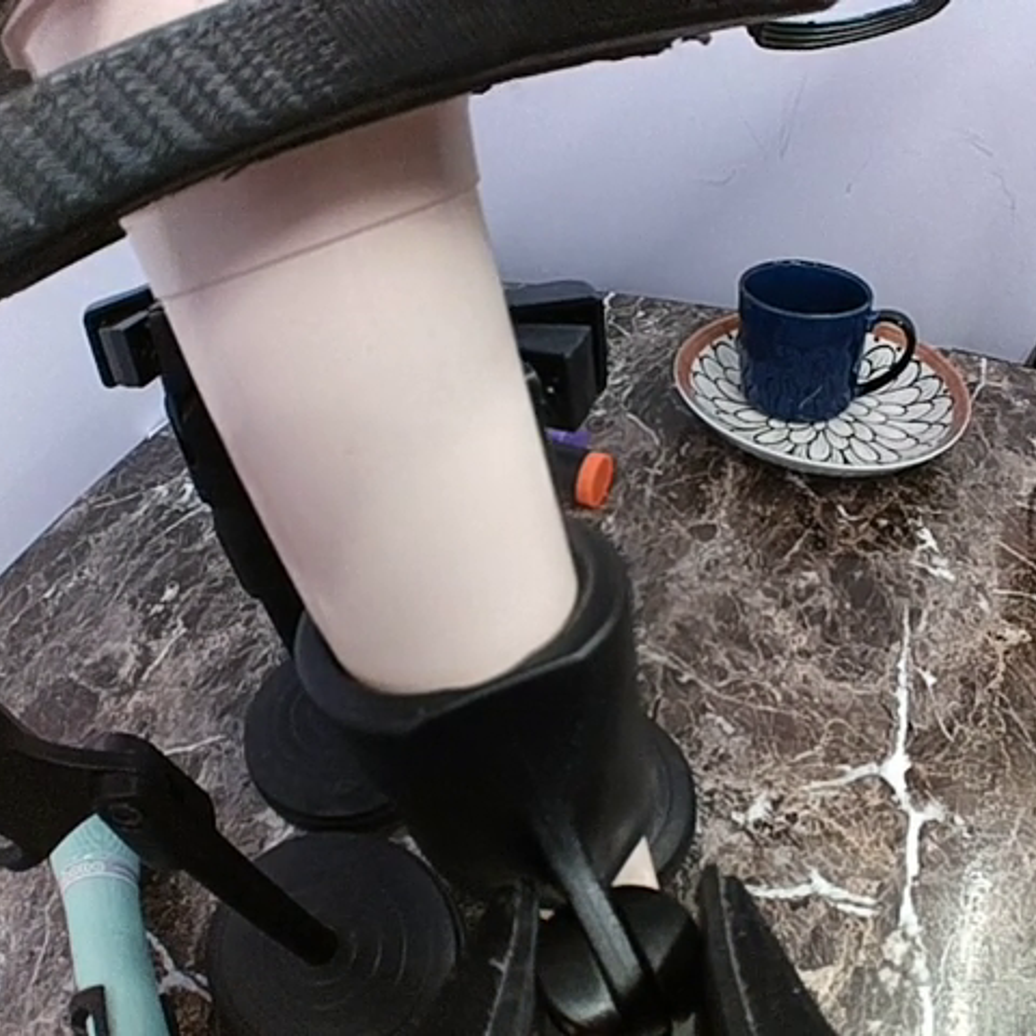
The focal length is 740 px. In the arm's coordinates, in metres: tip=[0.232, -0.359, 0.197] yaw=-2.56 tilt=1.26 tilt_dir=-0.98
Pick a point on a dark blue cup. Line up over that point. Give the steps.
Dark blue cup: at (825, 329)
Going straight down, the gripper lands: below the image
Gap right in the image ~ 0.128 m
Gap up in the image ~ 0.366 m
Image right, in the arm's axes = (cos(yaw), sin(yaw)) = (cos(-2.56), sin(-2.56)) = (-0.836, -0.549)
Image up, in the arm's axes = (-sin(yaw), cos(yaw)) = (0.549, -0.836)
Move = gap right * image right + gap up * image up = 0.128 * (-0.836, -0.549) + 0.366 * (0.549, -0.836) = (0.094, -0.376) m
Goal = tip + move = (0.232, -0.359) + (0.094, -0.376) = (0.326, -0.735) m
Length of the move = sqrt(0.094**2 + (-0.376)**2) = 0.388 m
Lined up already (within 0.02 m)? 0.388 >= 0.02, so no
